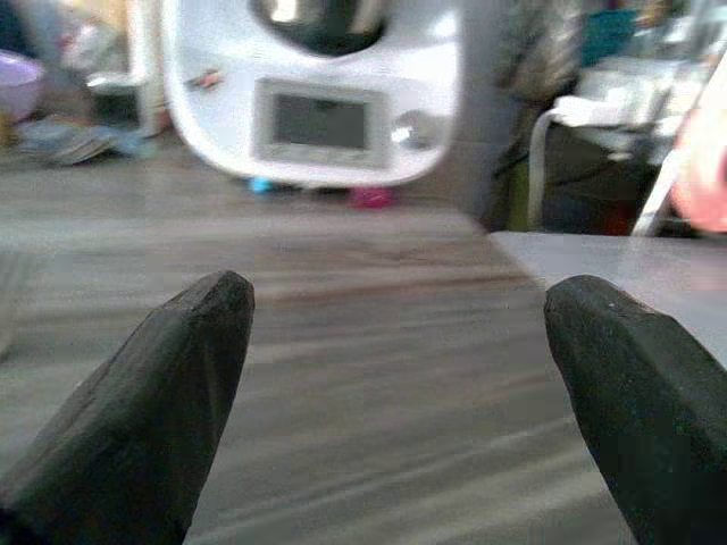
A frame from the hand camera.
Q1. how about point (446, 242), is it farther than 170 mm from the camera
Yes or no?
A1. yes

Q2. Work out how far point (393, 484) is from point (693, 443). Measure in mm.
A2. The segment joining point (393, 484) and point (693, 443) has a length of 115 mm.

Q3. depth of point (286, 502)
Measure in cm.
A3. Point (286, 502) lies at roughly 14.5 cm from the camera.

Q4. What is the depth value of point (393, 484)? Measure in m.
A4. Along the camera's viewing axis, point (393, 484) is 0.156 m out.

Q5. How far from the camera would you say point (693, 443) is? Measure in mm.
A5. From where the picture was taken, point (693, 443) is about 58 mm away.

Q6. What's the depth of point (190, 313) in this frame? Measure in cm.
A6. Point (190, 313) is at a depth of 7.5 cm.

